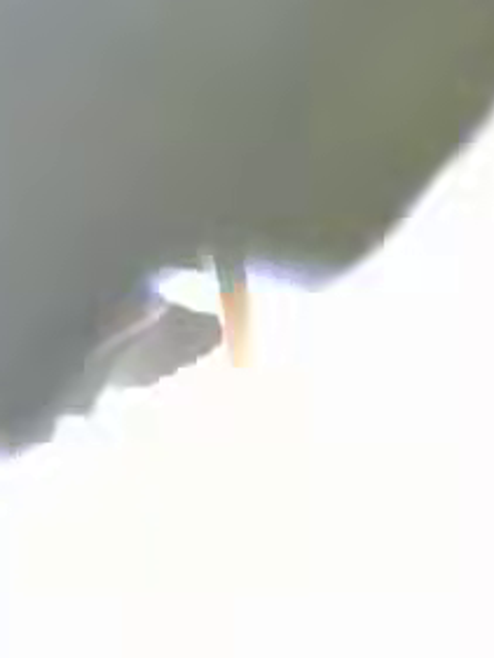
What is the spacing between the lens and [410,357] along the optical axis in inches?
12.24

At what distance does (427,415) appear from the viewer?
0.31 meters

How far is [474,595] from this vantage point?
0.954ft

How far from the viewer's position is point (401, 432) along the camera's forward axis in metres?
0.30

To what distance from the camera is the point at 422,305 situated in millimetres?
317
